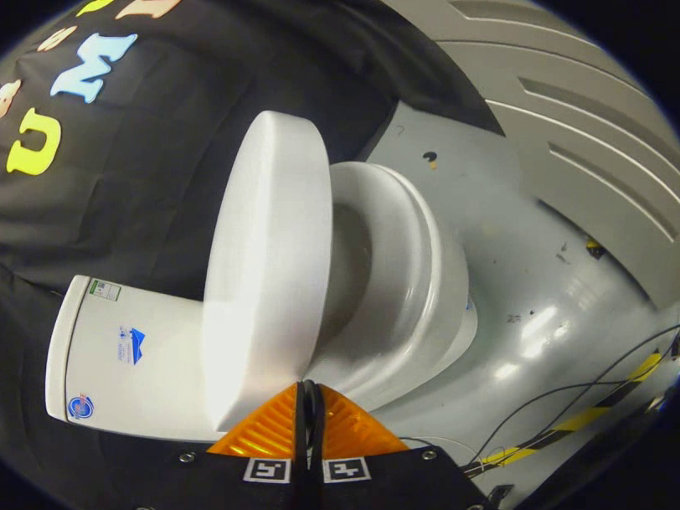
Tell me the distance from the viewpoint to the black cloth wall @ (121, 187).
roughly 0.729 m

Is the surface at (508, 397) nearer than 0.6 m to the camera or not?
yes

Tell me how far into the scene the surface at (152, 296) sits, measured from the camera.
roughly 0.454 m

